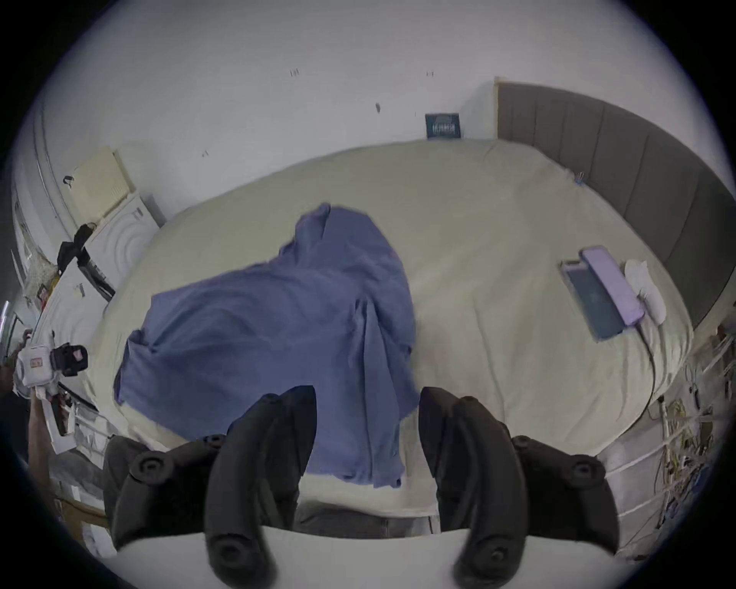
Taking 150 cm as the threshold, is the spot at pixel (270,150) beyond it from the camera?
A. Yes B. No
B.
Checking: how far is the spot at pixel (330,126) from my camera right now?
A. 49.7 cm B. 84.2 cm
B.
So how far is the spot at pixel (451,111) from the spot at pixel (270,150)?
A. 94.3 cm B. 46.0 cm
A.
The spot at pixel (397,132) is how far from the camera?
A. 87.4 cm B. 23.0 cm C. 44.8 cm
A.
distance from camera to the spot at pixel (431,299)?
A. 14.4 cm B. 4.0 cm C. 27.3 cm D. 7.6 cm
C.
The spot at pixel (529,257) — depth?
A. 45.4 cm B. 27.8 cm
B.
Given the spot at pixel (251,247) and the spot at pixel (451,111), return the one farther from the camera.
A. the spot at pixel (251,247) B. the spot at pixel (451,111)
B.
